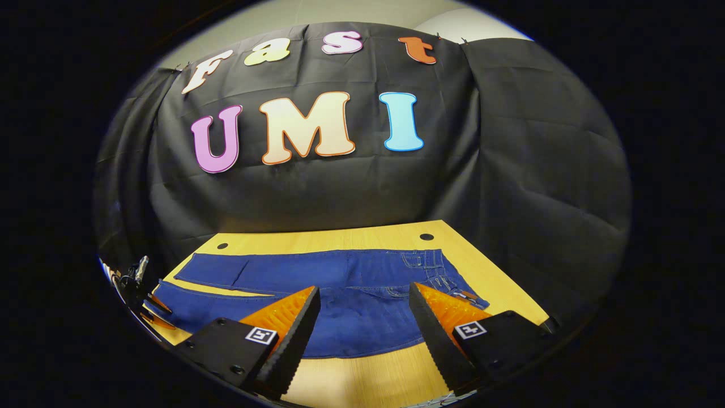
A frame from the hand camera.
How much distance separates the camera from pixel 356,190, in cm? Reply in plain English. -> From where the picture was taken, pixel 356,190 is about 73.3cm away.
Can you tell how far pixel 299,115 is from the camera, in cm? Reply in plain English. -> In camera coordinates, pixel 299,115 has a depth of 59.5cm.
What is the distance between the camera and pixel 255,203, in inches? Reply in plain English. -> The distance from the camera to pixel 255,203 is 26.8in.
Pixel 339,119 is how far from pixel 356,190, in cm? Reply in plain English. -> Pixel 356,190 and pixel 339,119 sit about 33.2cm from each other.
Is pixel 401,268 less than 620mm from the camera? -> yep
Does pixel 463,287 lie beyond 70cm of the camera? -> nope
